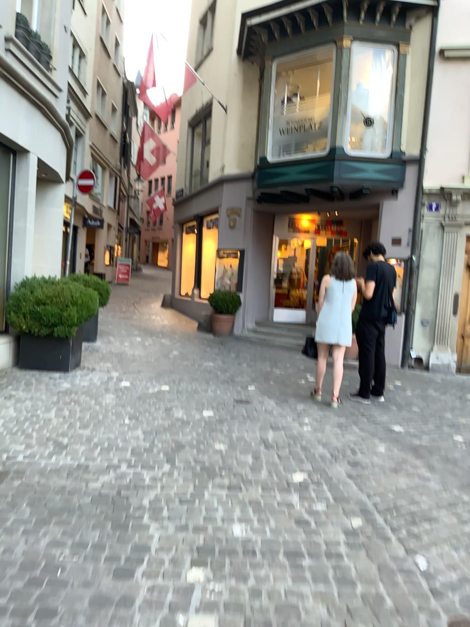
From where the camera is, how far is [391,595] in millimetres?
2246

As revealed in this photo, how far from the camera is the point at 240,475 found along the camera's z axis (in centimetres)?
348

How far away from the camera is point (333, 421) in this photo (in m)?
4.95

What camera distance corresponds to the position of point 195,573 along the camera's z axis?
2.31m

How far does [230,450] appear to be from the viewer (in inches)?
155

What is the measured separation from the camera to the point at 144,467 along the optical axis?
3471 millimetres

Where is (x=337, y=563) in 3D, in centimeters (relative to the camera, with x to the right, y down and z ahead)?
(49, 121, 248)

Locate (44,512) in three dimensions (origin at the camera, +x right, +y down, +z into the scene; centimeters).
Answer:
(-100, 108, 275)

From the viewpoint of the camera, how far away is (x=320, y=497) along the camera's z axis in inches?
127

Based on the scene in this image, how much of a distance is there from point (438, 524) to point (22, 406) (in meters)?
3.38

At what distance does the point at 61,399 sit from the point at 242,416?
1.67 meters

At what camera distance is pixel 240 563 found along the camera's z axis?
2.41 m

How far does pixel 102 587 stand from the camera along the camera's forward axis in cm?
215

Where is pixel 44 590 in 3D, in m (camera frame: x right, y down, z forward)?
(-0.76, 1.14, 2.11)

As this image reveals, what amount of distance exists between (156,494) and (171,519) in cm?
32
